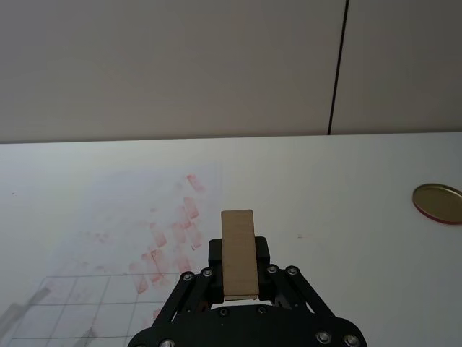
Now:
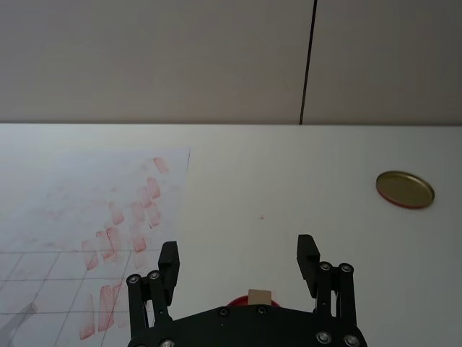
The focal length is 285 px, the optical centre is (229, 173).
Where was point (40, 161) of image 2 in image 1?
[79, 182]
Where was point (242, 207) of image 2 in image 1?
[280, 226]
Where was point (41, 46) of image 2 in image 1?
[75, 71]
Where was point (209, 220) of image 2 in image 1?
hidden
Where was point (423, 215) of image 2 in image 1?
out of view
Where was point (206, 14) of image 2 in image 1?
[235, 33]
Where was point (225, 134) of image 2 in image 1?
[255, 148]
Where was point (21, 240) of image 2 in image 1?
[73, 264]
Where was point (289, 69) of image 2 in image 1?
[319, 81]
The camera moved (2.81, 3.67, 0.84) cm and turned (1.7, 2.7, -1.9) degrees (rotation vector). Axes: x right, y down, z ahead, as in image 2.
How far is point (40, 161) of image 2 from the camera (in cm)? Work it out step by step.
Match in image 1: (79, 182)
Lens distortion: small
Without the rotation = (79, 182) rotated by (-1.7, -2.7, 1.9) degrees = (61, 185)
Disparity in y = 185 − 161 = 24 px
Pixels from centre = 185 − 173 = 12 px
Depth = (focal length × move down − pixels from centre × move ahead) ÷ disparity = (285 × 3.67 − 12 × 0.84) ÷ 24 = (1045.95 − 10.08) ÷ 24 = 1035.87 ÷ 24 = 43.2 cm
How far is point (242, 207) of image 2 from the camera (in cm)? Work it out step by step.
Match in image 1: (280, 226)
Lens distortion: small
Without the rotation = (280, 226) rotated by (-1.7, -2.7, 1.9) degrees = (265, 236)
Disparity in y = 236 − 207 = 29 px
Pixels from centre = 236 − 173 = 63 px
Depth = (focal length × move down − pixels from centre × move ahead) ÷ disparity = (285 × 3.67 − 63 × 0.84) ÷ 29 = (1045.95 − 52.92) ÷ 29 = 993.03 ÷ 29 = 34.2 cm
